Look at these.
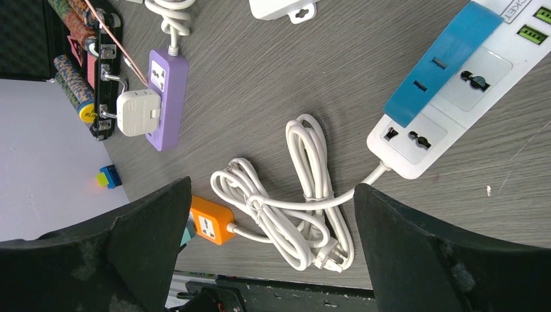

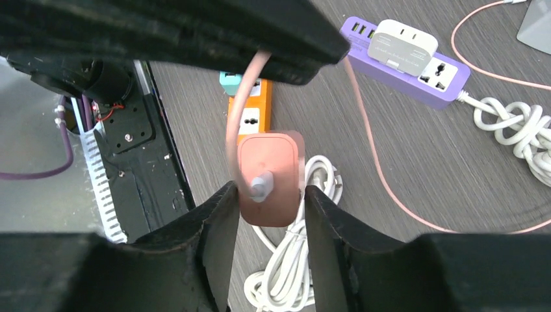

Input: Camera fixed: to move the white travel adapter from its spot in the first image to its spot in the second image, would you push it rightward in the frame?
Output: yes
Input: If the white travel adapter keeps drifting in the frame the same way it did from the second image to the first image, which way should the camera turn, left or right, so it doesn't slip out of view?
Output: left
